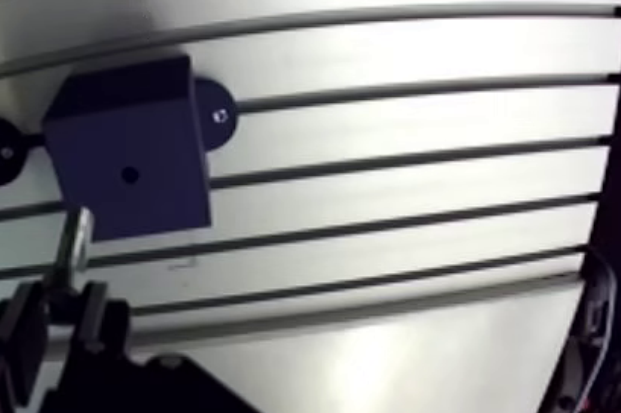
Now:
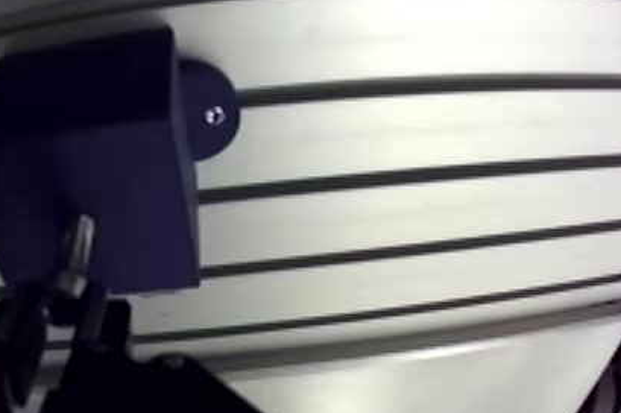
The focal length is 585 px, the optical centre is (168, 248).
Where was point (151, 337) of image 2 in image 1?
[173, 307]
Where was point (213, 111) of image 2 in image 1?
[219, 112]
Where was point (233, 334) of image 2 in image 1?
[242, 303]
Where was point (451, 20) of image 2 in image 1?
[390, 43]
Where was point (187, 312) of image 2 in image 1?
[203, 282]
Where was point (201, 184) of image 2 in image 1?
[211, 171]
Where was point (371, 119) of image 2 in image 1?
[336, 120]
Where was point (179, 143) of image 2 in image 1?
[198, 127]
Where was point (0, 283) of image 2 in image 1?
[57, 259]
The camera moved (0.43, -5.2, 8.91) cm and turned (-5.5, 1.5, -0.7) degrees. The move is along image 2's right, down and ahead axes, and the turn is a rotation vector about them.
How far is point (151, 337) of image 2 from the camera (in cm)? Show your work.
Match in image 1: (173, 307)
Lens distortion: small
Corrected for the turn = (173, 307) rotated by (5.5, -1.5, 0.7) degrees = (157, 251)
Shift in y = 251 - 337 = -86 px
Pixels from centre = 251 - 248 = 3 px
Depth = (focal length · move down - pixels from centre · move ahead) / shift = (585 · (-5.2) - 3 · 8.91) / (-86) = (-3042 - 26.73) / (-86) = -3068.73 / (-86) = 35.7 cm
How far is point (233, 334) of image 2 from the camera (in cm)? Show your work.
Match in image 1: (242, 303)
Lens distortion: small
Corrected for the turn = (242, 303) rotated by (5.5, -1.5, 0.7) degrees = (226, 247)
Shift in y = 247 - 334 = -87 px
Pixels from centre = 247 - 248 = -1 px
Depth = (focal length · move down - pixels from centre · move ahead) / shift = (585 · (-5.2) - (-1) · 8.91) / (-87) = (-3042 - (-8.91)) / (-87) = -3033.09 / (-87) = 34.9 cm
